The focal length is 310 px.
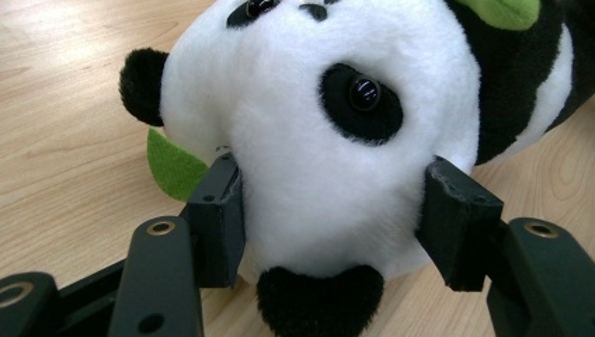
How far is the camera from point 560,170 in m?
0.244

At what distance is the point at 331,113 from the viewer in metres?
0.084

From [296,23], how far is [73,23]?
0.632ft

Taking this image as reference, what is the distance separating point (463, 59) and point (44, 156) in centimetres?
18.6

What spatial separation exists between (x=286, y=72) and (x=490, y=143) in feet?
0.268

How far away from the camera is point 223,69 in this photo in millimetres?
100

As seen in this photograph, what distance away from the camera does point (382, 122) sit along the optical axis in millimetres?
80

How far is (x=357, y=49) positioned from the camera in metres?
0.089

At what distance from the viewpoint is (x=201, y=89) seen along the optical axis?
0.349 feet

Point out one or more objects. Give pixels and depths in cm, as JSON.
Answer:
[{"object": "green leaf", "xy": [174, 167], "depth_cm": 11.9}]

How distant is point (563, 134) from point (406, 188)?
29.2cm

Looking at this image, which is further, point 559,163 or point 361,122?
point 559,163

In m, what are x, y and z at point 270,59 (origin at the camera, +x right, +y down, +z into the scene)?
(-0.008, -0.032, 0.089)

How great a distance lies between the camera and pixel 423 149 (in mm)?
80

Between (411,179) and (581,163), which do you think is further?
(581,163)

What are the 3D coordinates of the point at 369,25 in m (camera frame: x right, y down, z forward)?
(0.021, -0.041, 0.088)

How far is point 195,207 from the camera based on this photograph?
0.072m

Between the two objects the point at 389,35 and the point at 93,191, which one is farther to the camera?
the point at 93,191
